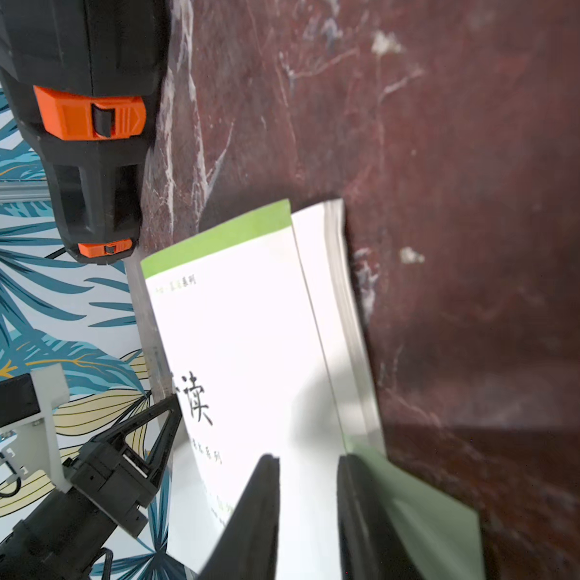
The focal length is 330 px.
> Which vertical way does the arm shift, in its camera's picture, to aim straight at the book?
up
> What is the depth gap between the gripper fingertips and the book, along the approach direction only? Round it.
approx. 2 inches
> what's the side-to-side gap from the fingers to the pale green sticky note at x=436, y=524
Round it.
right by 1 inch
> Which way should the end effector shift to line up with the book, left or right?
left
